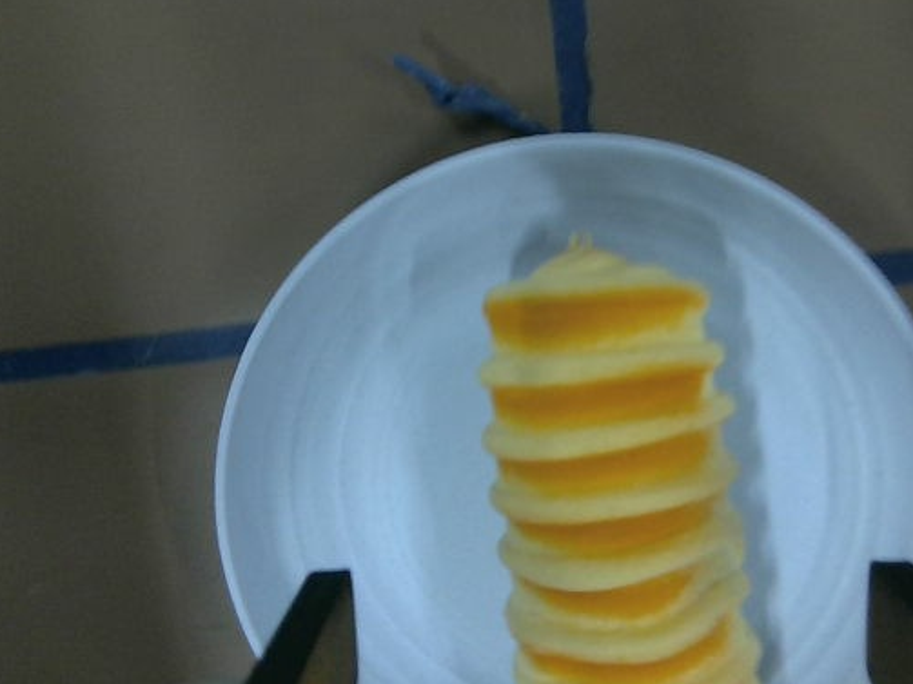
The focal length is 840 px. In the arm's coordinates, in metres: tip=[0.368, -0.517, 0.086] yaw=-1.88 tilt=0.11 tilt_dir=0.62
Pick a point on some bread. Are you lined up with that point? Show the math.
Bread: at (605, 461)
Spot straight below the gripper: (608, 514)
Gap right in the picture ≈ -0.001 m
Gap up in the picture ≈ 0.012 m
Picture right, in the arm's axes = (cos(yaw), sin(yaw)) = (cos(-1.88), sin(-1.88)) = (-0.304, -0.953)
Picture up, in the arm's axes = (-sin(yaw), cos(yaw)) = (0.953, -0.304)
Move = gap right * picture right + gap up * picture up = -0.001 * (-0.304, -0.953) + 0.012 * (0.953, -0.304) = (0.012, -0.003) m
Goal = tip + move = (0.368, -0.517) + (0.012, -0.003) = (0.380, -0.520) m
Distance to move = sqrt(0.012^2 + (-0.003)^2) = 0.012 m
Lined up (within 0.02 m)? 0.012 < 0.02, so yes
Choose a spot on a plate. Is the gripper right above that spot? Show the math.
Plate: at (356, 425)
Spot straight below the gripper: (608, 514)
Gap right in the picture ≈ -0.075 m
Gap up in the picture ≈ 0.012 m
Picture right, in the arm's axes = (cos(yaw), sin(yaw)) = (cos(-1.88), sin(-1.88)) = (-0.304, -0.953)
Picture up, in the arm's axes = (-sin(yaw), cos(yaw)) = (0.953, -0.304)
Move = gap right * picture right + gap up * picture up = -0.075 * (-0.304, -0.953) + 0.012 * (0.953, -0.304) = (0.034, 0.068) m
Goal = tip + move = (0.368, -0.517) + (0.034, 0.068) = (0.402, -0.449) m
Distance to move = sqrt(0.034^2 + 0.068^2) = 0.076 m
Lined up (within 0.02 m)? 0.076 >= 0.02, so no
